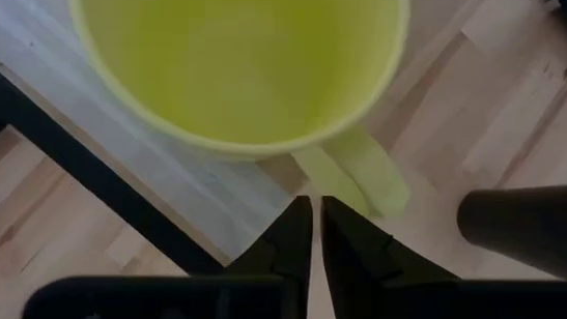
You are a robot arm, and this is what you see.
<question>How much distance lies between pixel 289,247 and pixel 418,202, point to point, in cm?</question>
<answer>~29.7 cm.</answer>
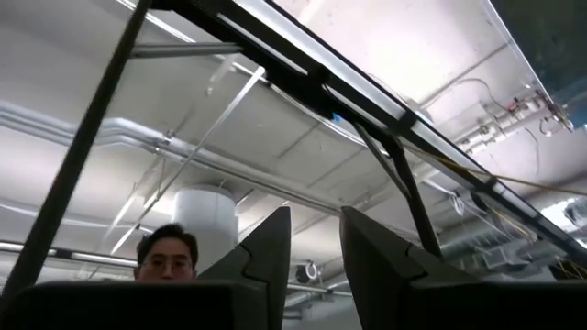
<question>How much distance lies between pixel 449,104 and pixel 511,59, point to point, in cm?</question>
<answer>~51.0 cm.</answer>
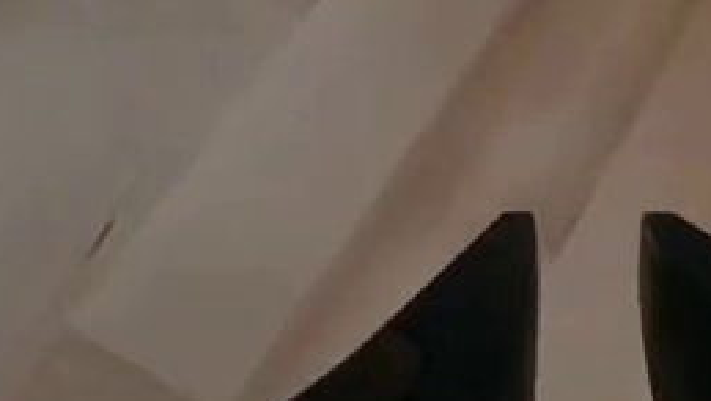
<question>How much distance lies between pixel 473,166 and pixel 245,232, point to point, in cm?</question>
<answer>~6.1 cm.</answer>
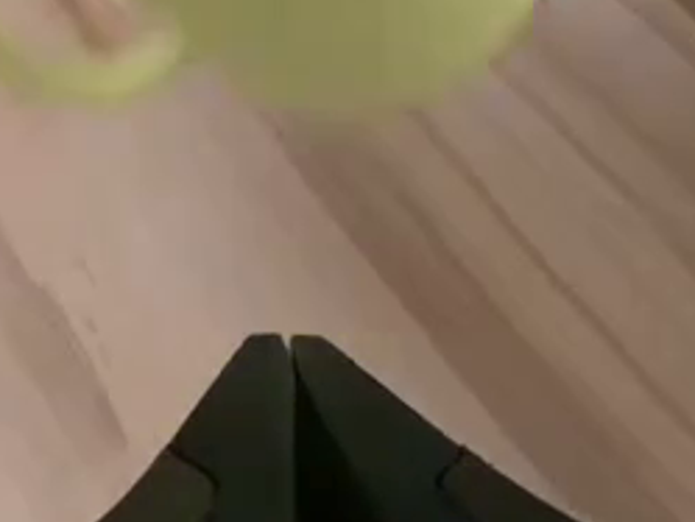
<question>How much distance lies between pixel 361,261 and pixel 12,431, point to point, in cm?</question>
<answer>~14.7 cm.</answer>
